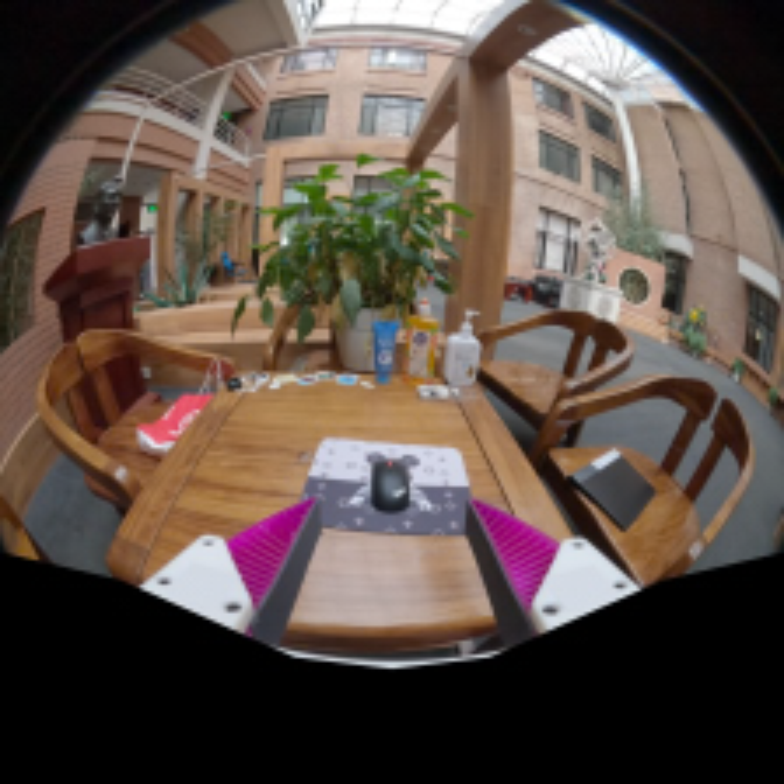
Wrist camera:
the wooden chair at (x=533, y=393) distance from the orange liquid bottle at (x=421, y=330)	0.70 m.
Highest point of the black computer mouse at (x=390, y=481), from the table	0.03 m.
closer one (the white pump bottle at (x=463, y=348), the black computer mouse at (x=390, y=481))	The black computer mouse.
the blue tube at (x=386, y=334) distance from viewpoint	0.75 m.
